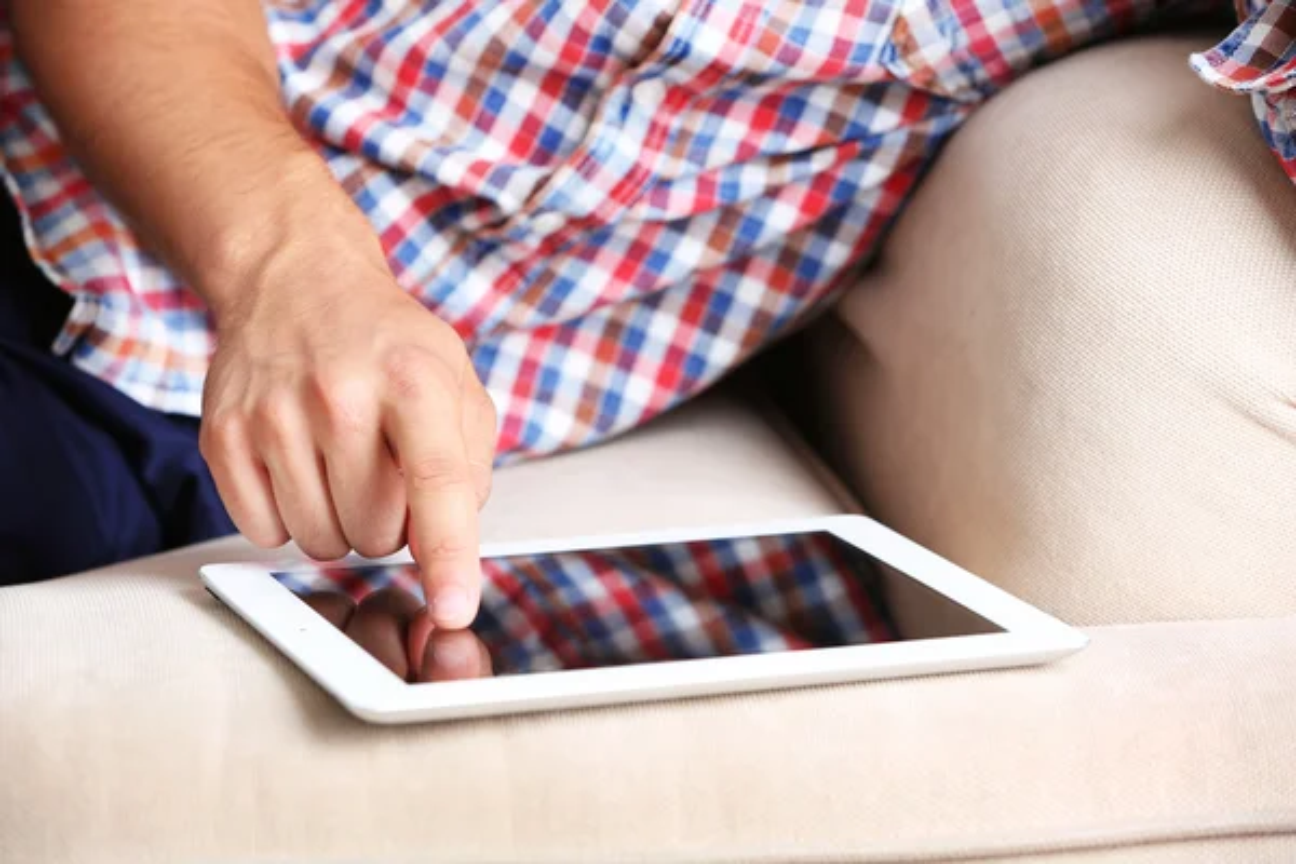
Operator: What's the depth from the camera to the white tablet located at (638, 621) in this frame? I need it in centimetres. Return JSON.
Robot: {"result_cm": 80.2}
